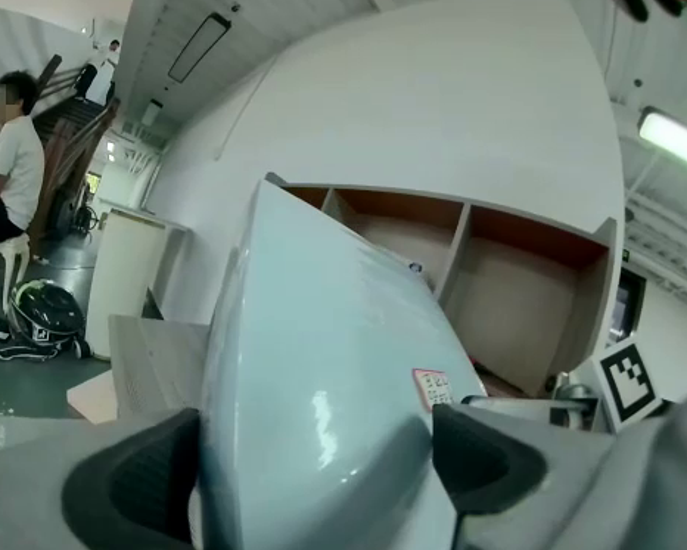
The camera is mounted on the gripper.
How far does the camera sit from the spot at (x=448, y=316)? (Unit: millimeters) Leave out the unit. 447
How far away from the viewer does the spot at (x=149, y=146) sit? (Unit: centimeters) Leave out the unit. 361.1
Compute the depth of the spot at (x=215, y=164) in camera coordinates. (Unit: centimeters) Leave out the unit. 137.1
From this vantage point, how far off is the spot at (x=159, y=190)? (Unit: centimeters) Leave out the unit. 241.6
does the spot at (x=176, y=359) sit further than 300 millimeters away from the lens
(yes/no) yes
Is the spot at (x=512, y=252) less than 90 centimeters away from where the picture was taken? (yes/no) yes
